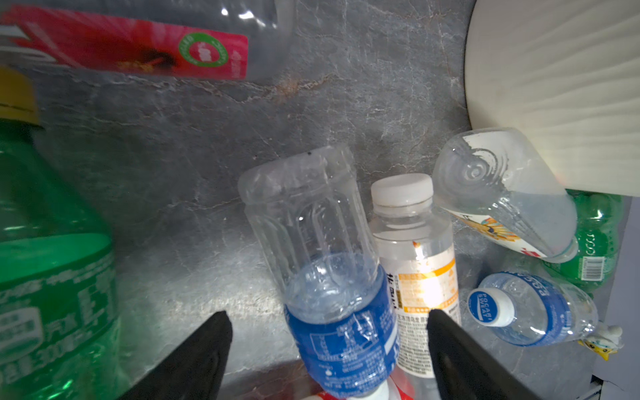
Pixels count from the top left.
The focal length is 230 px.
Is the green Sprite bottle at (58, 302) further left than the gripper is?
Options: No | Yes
Yes
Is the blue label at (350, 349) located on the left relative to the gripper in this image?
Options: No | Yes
No
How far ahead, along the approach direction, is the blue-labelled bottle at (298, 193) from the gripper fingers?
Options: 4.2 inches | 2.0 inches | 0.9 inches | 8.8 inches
0.9 inches
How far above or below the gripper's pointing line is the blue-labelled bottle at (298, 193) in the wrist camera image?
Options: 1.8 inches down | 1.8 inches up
1.8 inches up
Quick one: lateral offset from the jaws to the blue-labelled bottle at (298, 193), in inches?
0.4 inches left
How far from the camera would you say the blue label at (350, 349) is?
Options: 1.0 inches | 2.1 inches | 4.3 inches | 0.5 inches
4.3 inches
